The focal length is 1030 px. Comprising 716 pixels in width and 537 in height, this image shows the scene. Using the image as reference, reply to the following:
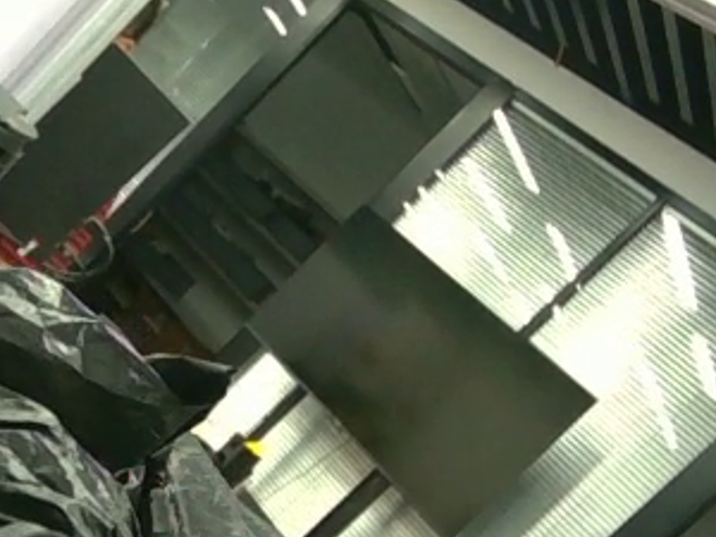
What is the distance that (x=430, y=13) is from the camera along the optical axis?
12.907ft

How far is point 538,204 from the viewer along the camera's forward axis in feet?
12.379

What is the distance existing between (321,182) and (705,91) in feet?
5.024

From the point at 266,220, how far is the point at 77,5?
139.17 inches

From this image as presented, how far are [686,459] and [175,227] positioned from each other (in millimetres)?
2199

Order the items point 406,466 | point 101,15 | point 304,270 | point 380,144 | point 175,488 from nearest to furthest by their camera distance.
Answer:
point 175,488, point 101,15, point 406,466, point 304,270, point 380,144

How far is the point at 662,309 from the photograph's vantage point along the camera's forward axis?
354.5 centimetres

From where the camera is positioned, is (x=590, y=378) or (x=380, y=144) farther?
(x=380, y=144)

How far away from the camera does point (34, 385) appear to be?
11.8 centimetres

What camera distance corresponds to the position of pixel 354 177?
4224 mm

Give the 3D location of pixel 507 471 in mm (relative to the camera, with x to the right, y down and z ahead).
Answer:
(437, 624, 3315)

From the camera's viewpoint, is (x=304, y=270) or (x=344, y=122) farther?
(x=344, y=122)

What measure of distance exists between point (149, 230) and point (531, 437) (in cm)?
197.7

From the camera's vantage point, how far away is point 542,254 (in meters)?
3.711

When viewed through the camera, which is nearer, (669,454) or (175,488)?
(175,488)

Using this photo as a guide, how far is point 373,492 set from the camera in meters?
3.630

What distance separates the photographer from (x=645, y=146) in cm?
357.0

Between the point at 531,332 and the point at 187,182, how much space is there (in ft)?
5.440

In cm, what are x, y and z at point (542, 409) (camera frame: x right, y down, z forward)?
(54.0, 43.1, 332.4)

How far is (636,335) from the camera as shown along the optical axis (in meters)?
3.546

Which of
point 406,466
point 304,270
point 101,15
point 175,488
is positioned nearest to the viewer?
point 175,488

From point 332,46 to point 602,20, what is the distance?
133.1cm

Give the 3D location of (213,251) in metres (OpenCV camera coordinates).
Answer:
(-0.621, -0.072, 4.375)
